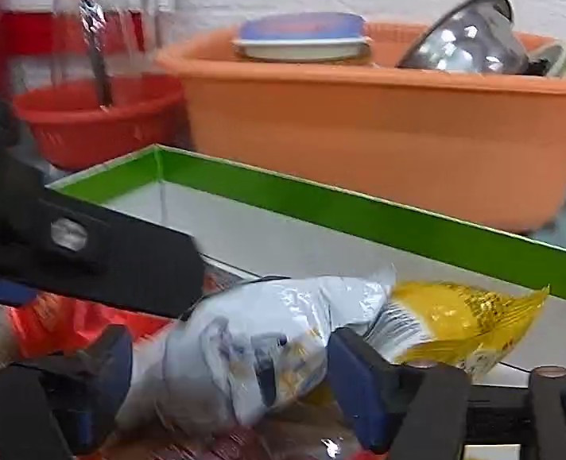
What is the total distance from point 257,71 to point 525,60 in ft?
0.567

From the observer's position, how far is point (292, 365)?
0.460 ft

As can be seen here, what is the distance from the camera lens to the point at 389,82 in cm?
32.0

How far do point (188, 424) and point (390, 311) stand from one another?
6.8 cm

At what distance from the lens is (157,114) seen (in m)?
0.508

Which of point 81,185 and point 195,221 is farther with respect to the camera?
point 195,221

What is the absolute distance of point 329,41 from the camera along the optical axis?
41.1 centimetres

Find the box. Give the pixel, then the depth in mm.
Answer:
(388, 216), 281 mm

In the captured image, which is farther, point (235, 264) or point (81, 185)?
point (235, 264)

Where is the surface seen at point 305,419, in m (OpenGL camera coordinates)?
(0.006, -0.050, -0.152)

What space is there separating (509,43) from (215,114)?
198 mm

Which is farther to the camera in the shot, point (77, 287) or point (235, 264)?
point (235, 264)

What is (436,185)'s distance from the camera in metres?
0.367

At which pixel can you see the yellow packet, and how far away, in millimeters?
(459,319), 174 millimeters

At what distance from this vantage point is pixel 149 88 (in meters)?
0.577

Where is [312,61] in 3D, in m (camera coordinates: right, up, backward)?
(0.022, 0.121, -0.415)

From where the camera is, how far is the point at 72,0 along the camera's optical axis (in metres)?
0.507

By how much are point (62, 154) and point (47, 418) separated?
47.6cm

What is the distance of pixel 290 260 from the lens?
1.070 ft
